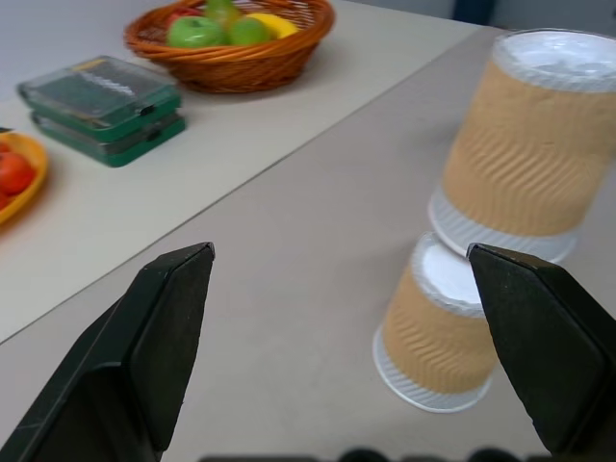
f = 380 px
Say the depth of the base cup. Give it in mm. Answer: It's 171 mm away.
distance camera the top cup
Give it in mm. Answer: Looks like 136 mm.
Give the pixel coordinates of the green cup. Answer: This photo doesn't show any green cup.
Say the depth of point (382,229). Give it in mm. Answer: Looks like 308 mm.
